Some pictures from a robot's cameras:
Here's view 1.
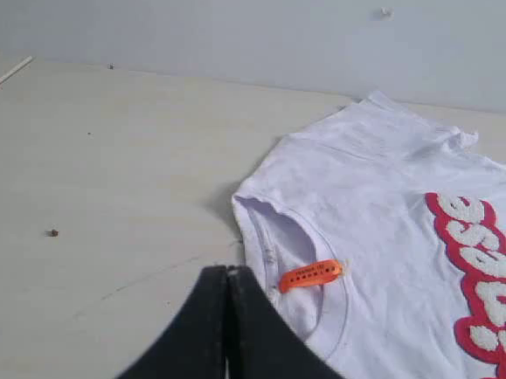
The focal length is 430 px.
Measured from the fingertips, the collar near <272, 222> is 11.3 inches away.
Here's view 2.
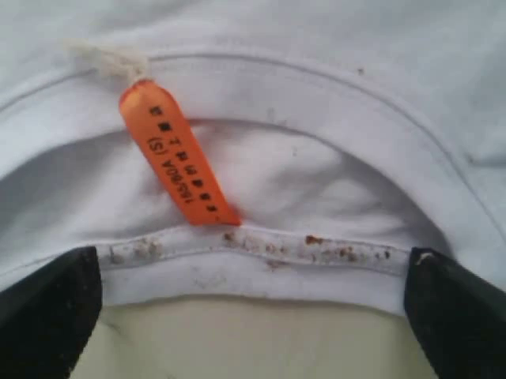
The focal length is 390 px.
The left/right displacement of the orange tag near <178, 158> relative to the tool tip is 0.9 inches left.
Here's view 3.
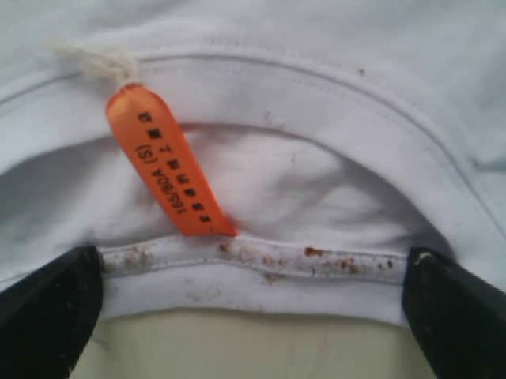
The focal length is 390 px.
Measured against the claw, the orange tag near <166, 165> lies left.
